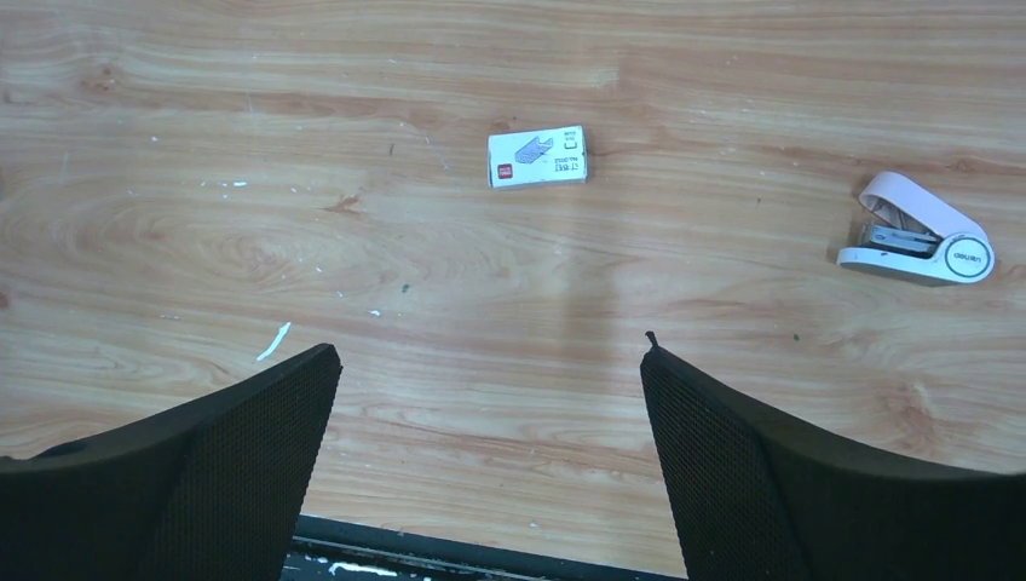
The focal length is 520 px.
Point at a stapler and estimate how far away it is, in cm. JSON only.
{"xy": [931, 251], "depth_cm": 27.2}
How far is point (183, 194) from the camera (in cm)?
34.6
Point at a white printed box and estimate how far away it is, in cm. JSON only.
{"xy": [536, 157], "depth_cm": 30.1}
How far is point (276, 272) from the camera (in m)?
0.338
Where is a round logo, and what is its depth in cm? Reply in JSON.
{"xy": [967, 257], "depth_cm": 26.4}
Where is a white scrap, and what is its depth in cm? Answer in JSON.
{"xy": [283, 332], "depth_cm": 33.8}
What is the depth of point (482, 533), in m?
0.323
